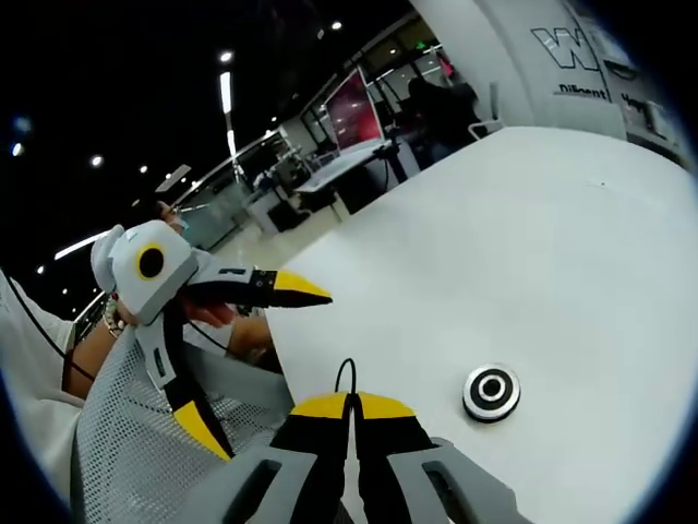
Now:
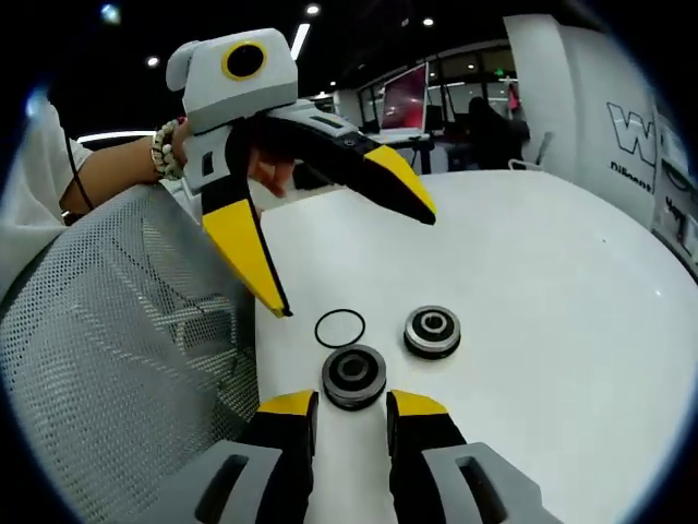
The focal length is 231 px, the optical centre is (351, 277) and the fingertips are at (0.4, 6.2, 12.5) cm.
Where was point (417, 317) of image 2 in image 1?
[470, 385]
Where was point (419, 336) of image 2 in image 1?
[478, 407]
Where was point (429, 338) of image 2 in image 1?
[489, 406]
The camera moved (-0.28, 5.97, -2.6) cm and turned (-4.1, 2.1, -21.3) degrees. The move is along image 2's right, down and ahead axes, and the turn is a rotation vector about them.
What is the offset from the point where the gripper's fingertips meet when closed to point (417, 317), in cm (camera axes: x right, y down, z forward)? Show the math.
Match in image 1: (470, 385)
Lens distortion: too large to triangulate
Depth ≈ 16.8 cm
Right of the camera = (x - centre x) × depth / focal length = (417 - 351) × 16.8 / 231 = 4.8 cm
Down from the camera = (y - centre y) × depth / focal length = (317 - 277) × 16.8 / 231 = 2.9 cm
Offset = (right, down, depth) - fingertips = (4.8, 2.9, 16.8) - (0.4, 6.2, 12.5) = (4.4, -3.3, 4.3) cm
Between the fingers? no
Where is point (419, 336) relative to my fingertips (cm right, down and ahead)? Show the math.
Match in image 1: (478, 407)
Lens distortion: too large to triangulate
Depth ≈ 15.4 cm
Right of the camera ≈ 4.7 cm
Down from the camera ≈ 4.2 cm
Offset = (right, down, depth) - fingertips = (4.7, 4.2, 15.4) - (0.4, 6.2, 12.5) = (4.3, -2.0, 2.9) cm
Between the fingers? no
